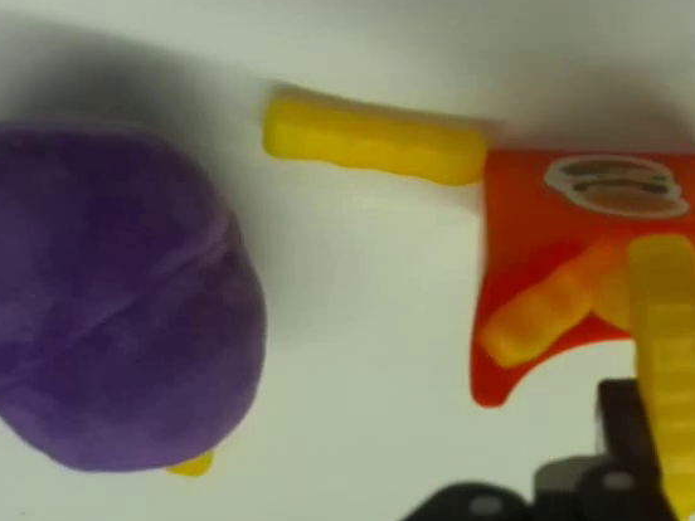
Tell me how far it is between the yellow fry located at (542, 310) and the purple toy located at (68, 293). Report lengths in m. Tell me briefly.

Best guess: 0.094 meters.

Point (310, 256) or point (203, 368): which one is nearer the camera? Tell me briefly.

point (203, 368)

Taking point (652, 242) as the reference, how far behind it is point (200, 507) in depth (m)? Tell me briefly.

Point (200, 507) is farther by 0.158 meters.

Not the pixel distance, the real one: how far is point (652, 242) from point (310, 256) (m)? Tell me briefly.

Just about 0.121 meters.

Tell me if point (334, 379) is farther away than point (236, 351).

yes

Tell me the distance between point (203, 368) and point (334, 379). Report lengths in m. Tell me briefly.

Roughly 0.075 meters in a straight line.

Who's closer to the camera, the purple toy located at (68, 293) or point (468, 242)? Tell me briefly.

The purple toy located at (68, 293) is in front.

